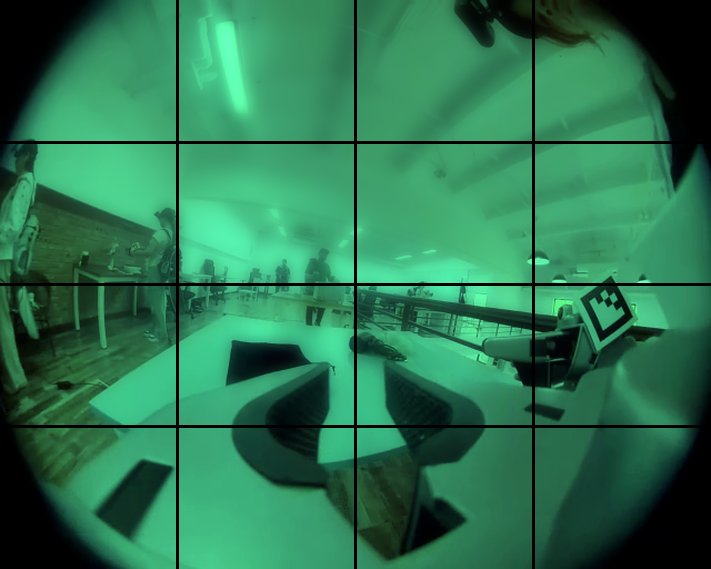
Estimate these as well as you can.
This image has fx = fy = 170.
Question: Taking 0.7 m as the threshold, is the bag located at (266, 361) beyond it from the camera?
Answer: No

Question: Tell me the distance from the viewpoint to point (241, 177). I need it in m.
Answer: Estimated at 2.19 m.

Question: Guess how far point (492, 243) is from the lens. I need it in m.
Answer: Around 4.08 m.

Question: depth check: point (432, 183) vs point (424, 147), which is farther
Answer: Point (432, 183) is more distant.

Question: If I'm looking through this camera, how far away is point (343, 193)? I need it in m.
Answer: Maybe 2.73 m.

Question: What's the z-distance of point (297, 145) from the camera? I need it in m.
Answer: It's roughly 2.43 m from the lens.

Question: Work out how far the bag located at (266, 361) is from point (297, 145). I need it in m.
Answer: 3.50 m or so.

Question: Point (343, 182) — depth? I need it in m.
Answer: Looks like 2.72 m.

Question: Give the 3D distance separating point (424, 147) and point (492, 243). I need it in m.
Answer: That's roughly 3.60 m.

